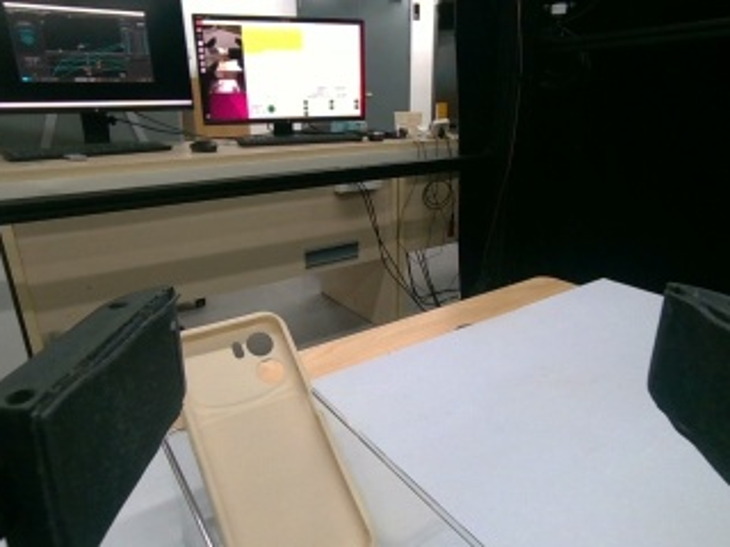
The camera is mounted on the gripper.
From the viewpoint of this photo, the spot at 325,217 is 5 ft away.
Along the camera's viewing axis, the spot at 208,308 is 7 ft out.
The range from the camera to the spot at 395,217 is 6 ft.
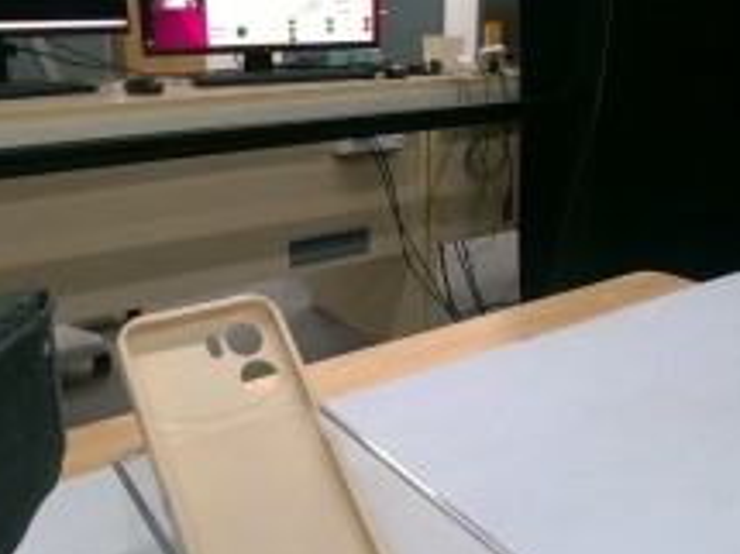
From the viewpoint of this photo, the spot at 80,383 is 6 ft away.
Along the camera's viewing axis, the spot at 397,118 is 4 ft out.
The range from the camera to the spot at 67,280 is 5 ft.
